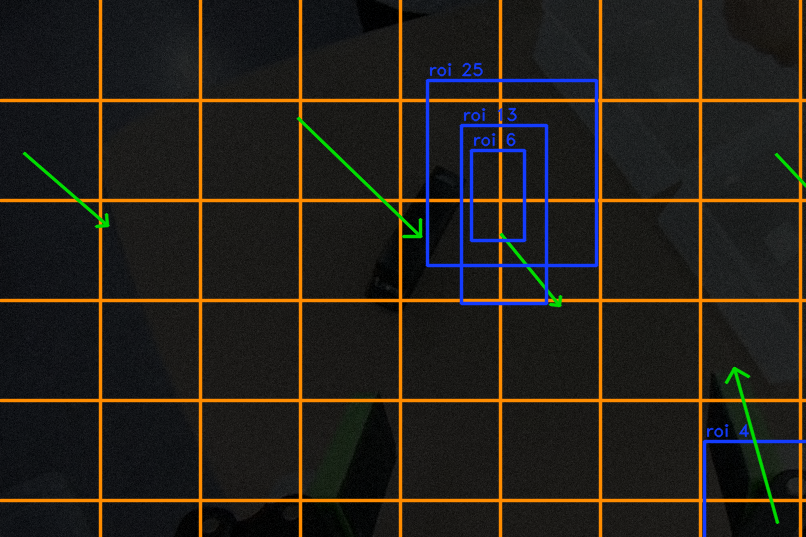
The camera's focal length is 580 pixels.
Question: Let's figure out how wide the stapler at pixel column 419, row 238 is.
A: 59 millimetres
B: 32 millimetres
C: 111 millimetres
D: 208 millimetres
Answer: B

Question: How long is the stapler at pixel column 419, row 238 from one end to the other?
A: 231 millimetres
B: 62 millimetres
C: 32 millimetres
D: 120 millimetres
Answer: D

